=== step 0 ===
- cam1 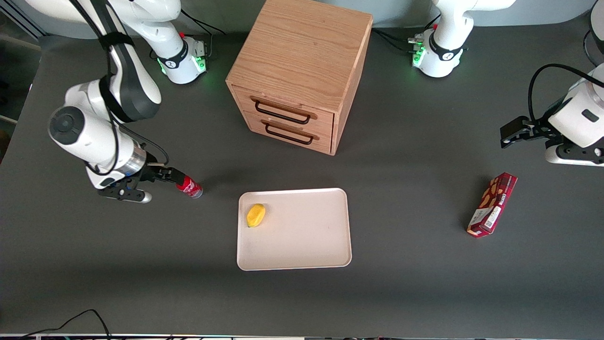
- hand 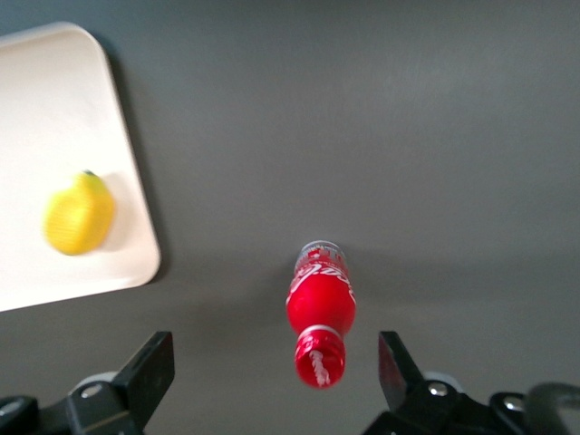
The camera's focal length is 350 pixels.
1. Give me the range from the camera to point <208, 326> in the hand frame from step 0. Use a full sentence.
Point <208, 326> in the hand frame from step 0 has a depth from the camera of 367 mm.
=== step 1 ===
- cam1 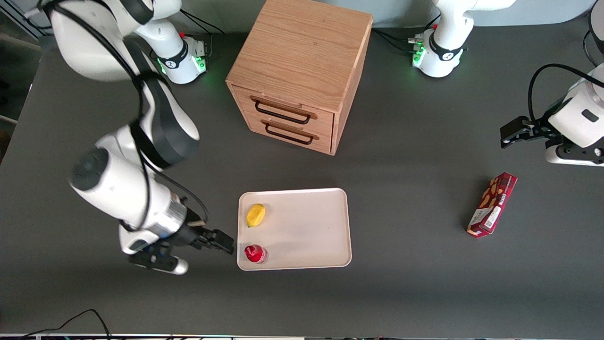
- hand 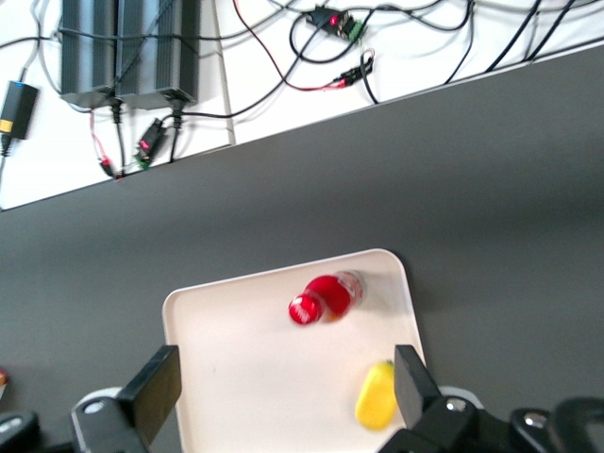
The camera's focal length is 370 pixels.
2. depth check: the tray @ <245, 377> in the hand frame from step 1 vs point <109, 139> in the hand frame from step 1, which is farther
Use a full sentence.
Of the tray @ <245, 377> in the hand frame from step 1 and point <109, 139> in the hand frame from step 1, the more remote from the camera is point <109, 139> in the hand frame from step 1.
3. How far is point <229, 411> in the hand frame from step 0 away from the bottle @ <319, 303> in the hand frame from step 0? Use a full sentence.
As the crow flies, point <229, 411> in the hand frame from step 0 to the bottle @ <319, 303> in the hand frame from step 0 is 253 mm.
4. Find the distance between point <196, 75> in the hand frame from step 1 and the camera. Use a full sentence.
The camera is separated from point <196, 75> in the hand frame from step 1 by 578 mm.
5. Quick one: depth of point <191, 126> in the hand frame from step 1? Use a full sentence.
The camera sees point <191, 126> in the hand frame from step 1 at a depth of 577 mm.
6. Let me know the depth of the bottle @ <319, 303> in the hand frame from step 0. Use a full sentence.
The distance between the lens and the bottle @ <319, 303> in the hand frame from step 0 is 209 mm.
